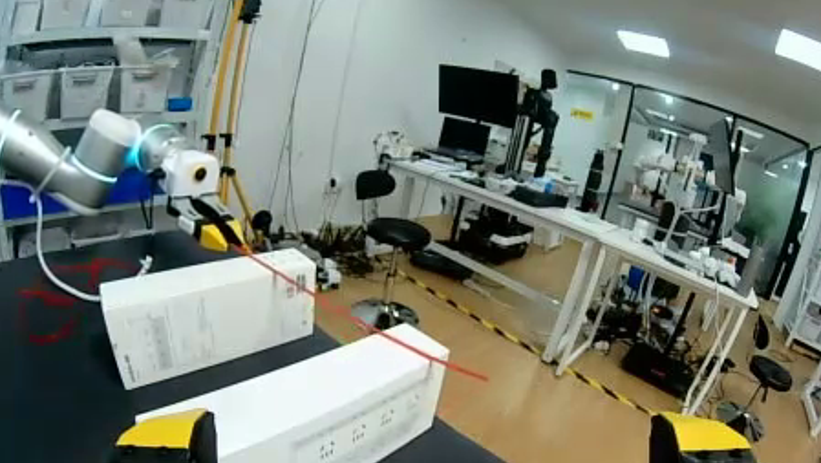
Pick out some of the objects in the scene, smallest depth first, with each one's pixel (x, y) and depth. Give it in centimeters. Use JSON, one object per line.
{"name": "white cardboard box", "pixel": [163, 324], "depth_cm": 34.0}
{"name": "white storage bin", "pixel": [143, 88], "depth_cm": 124.3}
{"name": "black stool", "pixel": [401, 235], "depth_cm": 185.9}
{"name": "black monitor", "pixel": [485, 96], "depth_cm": 232.5}
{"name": "black monitor", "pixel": [458, 134], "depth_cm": 256.7}

